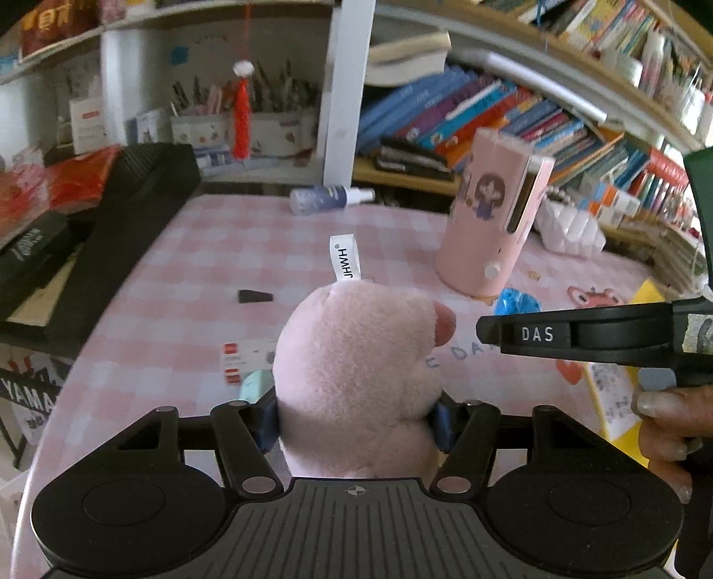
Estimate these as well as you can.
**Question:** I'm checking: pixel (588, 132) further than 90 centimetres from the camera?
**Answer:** No.

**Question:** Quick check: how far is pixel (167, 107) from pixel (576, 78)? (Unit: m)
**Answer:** Around 0.812 metres.

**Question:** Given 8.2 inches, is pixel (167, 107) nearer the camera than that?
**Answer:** No.

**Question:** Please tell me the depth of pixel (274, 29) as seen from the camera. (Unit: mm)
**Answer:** Around 490 millimetres.

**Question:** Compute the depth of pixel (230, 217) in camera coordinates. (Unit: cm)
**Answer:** Around 39.9 centimetres.

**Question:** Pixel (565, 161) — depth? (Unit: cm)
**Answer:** Around 49.4 centimetres.

